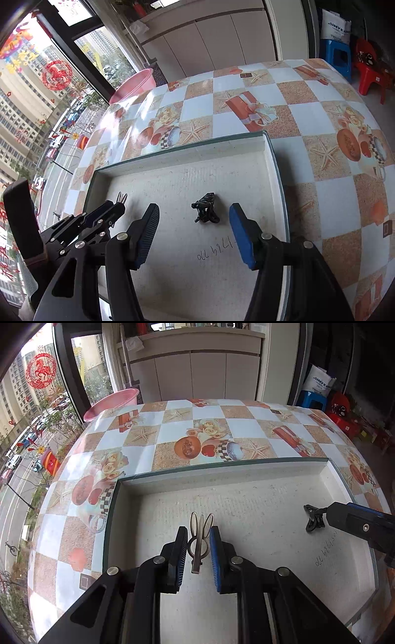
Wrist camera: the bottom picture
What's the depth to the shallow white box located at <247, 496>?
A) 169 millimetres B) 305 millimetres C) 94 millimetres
A

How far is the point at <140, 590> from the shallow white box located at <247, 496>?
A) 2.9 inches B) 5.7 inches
B

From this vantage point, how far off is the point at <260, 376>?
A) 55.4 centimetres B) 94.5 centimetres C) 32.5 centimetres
B

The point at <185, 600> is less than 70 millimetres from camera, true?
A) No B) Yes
A

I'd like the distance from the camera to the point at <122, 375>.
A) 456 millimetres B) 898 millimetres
B

